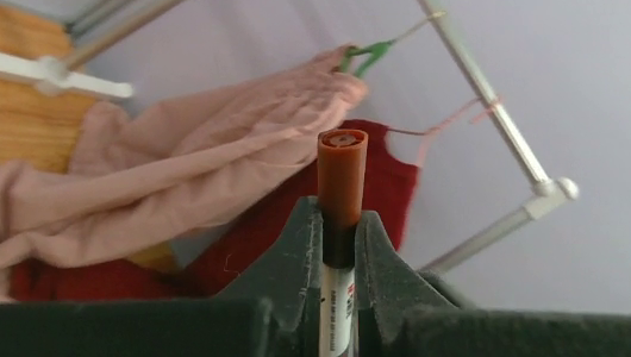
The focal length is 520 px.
Which lies at a shorter distance from the camera: the marker at column 341, row 176 or pixel column 439, row 154?

marker at column 341, row 176

Guess how far pixel column 297, row 183 is from the lens. (in inches) No need to be exact. Number only.

26

How much distance separates the camera from pixel column 192, row 204 in inches? No need to be exact. Number only.

20

Which of the two, pixel column 81, row 333 or pixel column 622, row 229, is further from the camera?

pixel column 622, row 229

